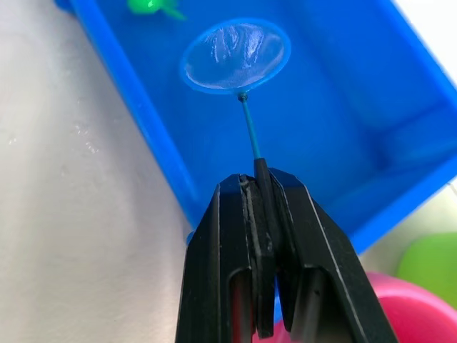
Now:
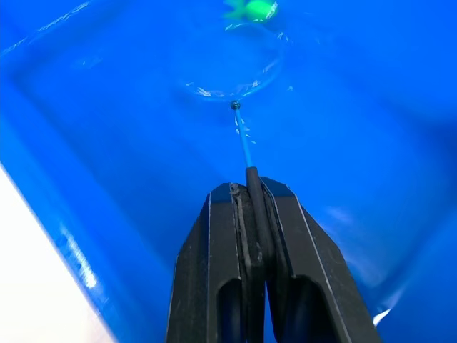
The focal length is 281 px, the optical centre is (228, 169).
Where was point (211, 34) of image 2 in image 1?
out of view
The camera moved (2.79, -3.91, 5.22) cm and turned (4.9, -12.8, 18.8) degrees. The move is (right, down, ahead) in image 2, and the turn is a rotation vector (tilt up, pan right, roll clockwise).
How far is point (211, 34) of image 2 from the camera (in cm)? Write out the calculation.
Match in image 1: out of view, so can't triangulate
Estimated depth ≈ 18.7 cm
